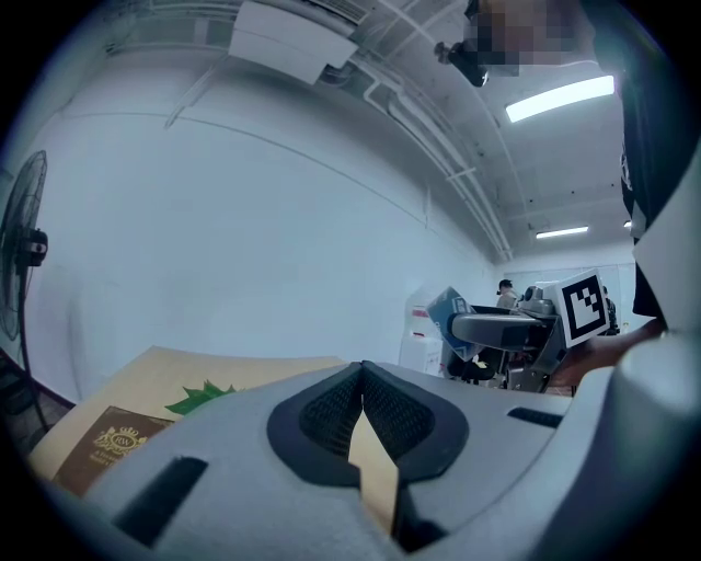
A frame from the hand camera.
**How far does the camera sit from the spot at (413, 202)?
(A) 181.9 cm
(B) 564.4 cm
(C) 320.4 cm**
A

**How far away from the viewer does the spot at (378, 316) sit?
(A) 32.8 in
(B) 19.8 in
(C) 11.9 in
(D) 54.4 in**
D

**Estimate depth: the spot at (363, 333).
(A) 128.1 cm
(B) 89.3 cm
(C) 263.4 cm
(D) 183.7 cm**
A

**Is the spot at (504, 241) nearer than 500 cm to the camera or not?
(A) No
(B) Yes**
B

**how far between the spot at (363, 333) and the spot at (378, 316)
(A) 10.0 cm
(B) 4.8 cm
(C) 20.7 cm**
C

